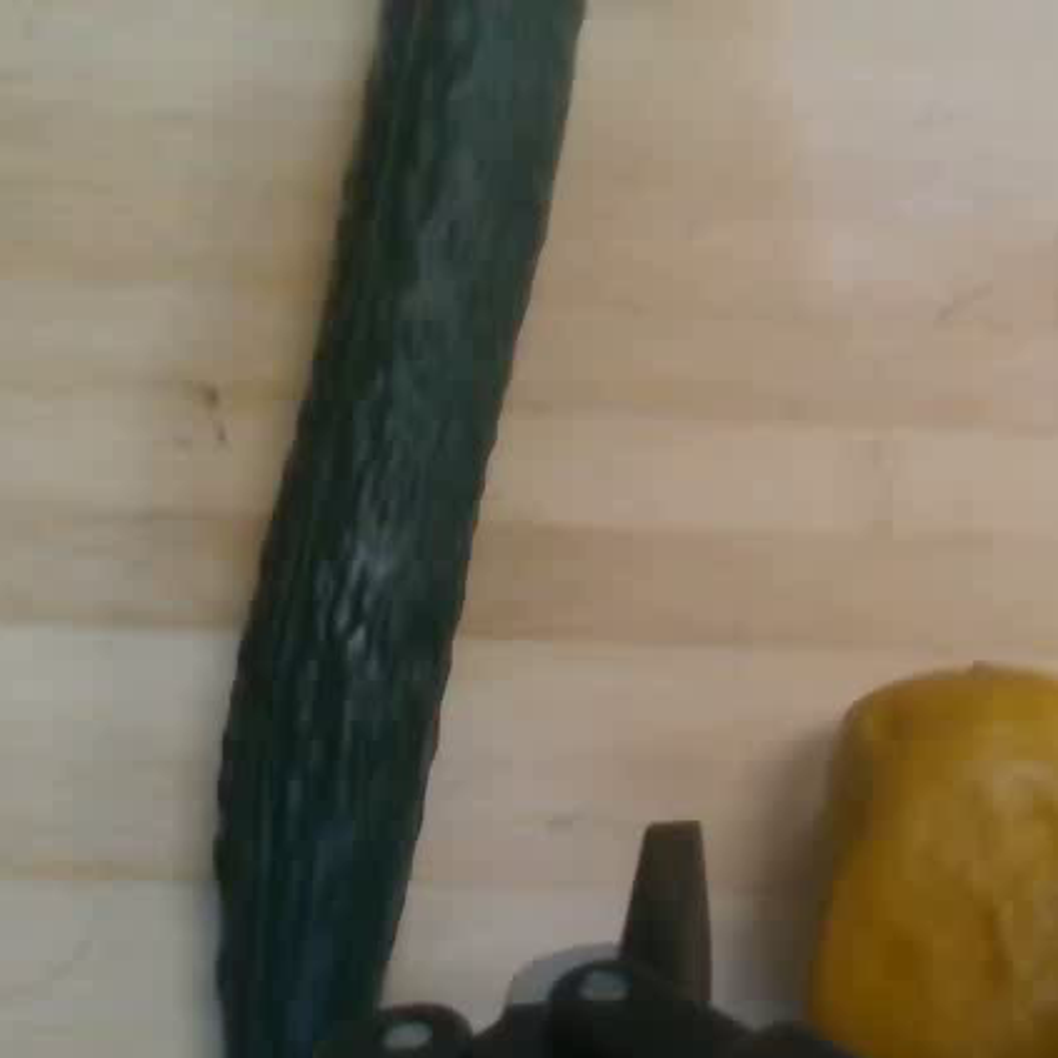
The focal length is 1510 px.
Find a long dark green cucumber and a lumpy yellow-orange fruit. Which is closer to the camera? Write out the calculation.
Long dark green cucumber: pixel (343, 656), depth ≈ 23.8 cm
Lumpy yellow-orange fruit: pixel (989, 886), depth ≈ 20.3 cm
Compare the depths: 20.3 < 23.8
Answer: lumpy yellow-orange fruit
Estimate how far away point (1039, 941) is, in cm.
20.1
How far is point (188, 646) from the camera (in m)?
0.26
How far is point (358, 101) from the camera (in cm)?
29.2
